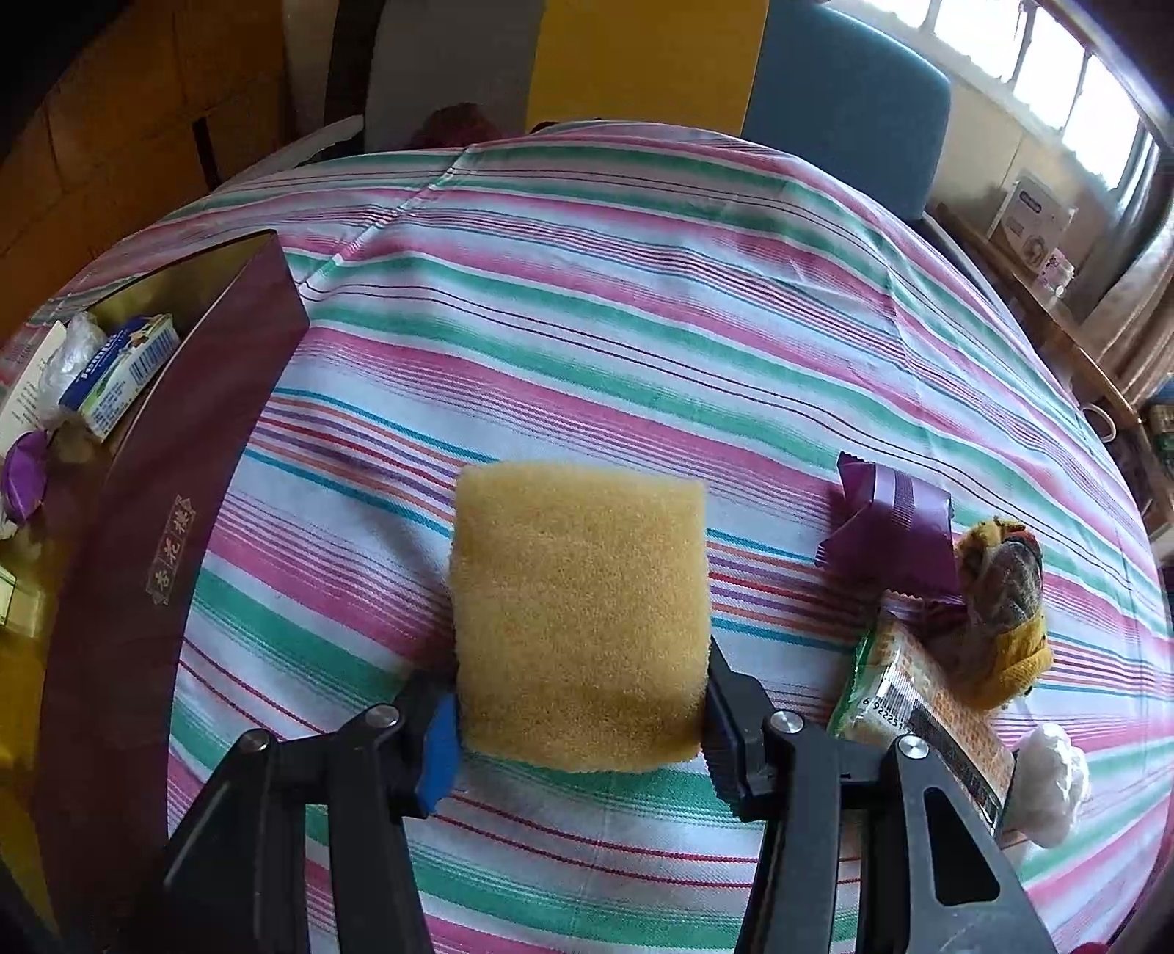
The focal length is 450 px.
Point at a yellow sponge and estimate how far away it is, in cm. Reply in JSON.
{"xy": [580, 624], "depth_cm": 8.9}
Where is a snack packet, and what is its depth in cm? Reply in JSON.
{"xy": [925, 705], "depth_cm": 9.7}
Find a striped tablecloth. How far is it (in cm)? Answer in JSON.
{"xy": [661, 294], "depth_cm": 21.2}
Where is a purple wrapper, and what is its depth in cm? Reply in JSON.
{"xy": [892, 529], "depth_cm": 12.2}
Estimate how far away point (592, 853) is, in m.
0.093
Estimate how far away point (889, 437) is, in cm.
18.5
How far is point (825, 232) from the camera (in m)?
0.238
